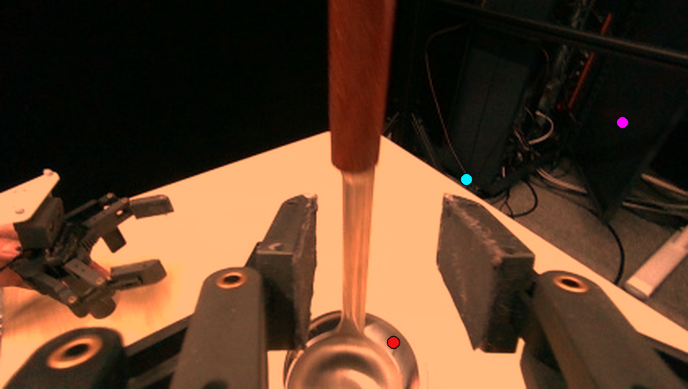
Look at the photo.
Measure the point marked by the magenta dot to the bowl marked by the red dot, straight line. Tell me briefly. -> About 58.2 in apart.
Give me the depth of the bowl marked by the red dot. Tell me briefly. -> 14.1 in or so.
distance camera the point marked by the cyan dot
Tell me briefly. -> That's 62.6 in.
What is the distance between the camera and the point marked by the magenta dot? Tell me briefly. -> 52.7 in or so.
